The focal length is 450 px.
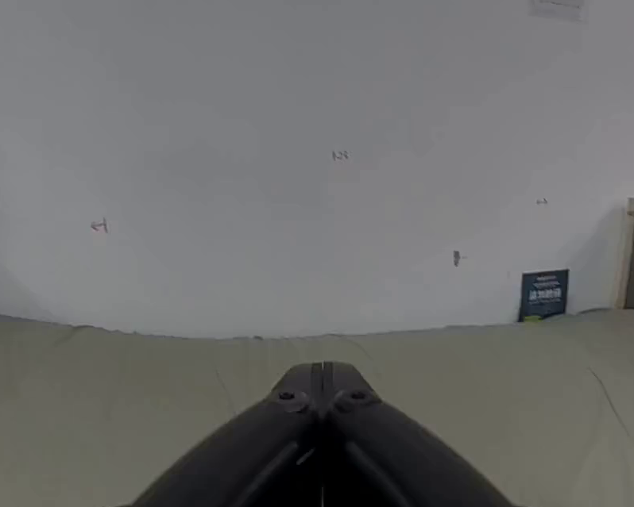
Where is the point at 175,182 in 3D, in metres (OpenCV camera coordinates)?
(-0.366, -0.178, 1.123)

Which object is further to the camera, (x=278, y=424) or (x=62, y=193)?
(x=62, y=193)

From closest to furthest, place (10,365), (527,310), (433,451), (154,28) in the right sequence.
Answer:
(433,451), (10,365), (154,28), (527,310)

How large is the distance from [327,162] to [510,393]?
708 millimetres

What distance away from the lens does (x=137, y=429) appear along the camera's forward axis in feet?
2.361

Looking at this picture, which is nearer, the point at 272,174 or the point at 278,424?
the point at 278,424

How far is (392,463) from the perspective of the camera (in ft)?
0.251

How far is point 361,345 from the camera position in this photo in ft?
3.696

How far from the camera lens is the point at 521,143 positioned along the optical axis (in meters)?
1.183

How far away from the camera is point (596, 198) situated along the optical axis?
4.068ft

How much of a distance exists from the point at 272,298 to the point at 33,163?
2.493ft

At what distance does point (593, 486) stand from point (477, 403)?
0.302m

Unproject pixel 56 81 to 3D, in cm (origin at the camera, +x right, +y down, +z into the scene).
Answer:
(-71.3, -44.0, 103.1)

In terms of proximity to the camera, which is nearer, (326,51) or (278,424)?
(278,424)

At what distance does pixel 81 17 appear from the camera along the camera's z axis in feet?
3.267

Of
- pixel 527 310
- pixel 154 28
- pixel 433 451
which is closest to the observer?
pixel 433 451

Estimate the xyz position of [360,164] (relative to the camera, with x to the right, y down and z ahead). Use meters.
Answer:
(0.113, -0.230, 1.155)

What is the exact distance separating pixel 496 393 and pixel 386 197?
1.892ft

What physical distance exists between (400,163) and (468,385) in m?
0.592

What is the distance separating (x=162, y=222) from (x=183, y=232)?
2.39 inches

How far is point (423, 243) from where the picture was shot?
121.8 cm

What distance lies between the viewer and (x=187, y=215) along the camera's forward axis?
1144 mm

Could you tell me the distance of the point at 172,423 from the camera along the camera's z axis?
2.466 feet
